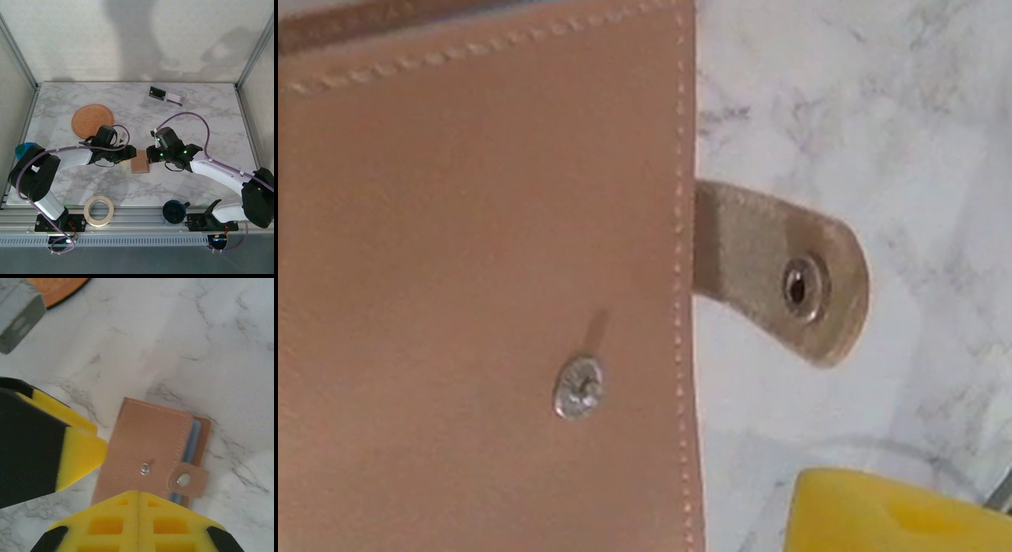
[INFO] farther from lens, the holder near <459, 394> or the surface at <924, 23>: The surface at <924, 23>
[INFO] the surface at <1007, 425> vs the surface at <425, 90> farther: The surface at <1007, 425>
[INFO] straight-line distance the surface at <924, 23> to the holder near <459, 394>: 19.8 cm
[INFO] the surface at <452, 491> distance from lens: 12.1 cm
